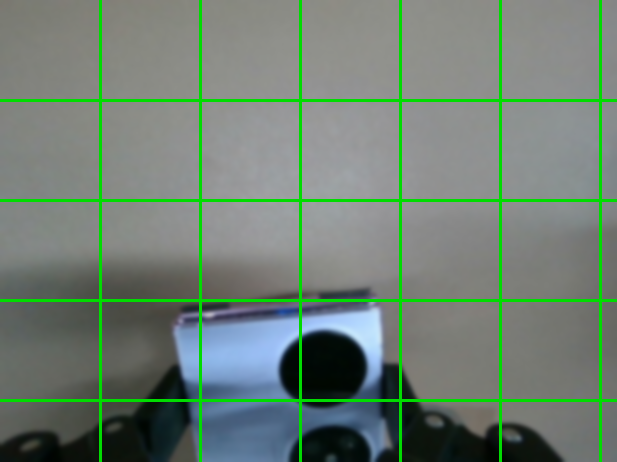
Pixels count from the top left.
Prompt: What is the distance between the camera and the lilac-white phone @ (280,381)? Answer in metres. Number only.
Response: 0.136

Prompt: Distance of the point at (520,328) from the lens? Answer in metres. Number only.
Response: 0.211

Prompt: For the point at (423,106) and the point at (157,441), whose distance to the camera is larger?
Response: point at (423,106)

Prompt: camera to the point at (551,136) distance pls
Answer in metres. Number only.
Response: 0.216

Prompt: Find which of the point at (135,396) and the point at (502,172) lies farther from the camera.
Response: point at (502,172)

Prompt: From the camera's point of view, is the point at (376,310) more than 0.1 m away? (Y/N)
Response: Y.

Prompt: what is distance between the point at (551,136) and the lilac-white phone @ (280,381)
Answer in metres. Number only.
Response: 0.204

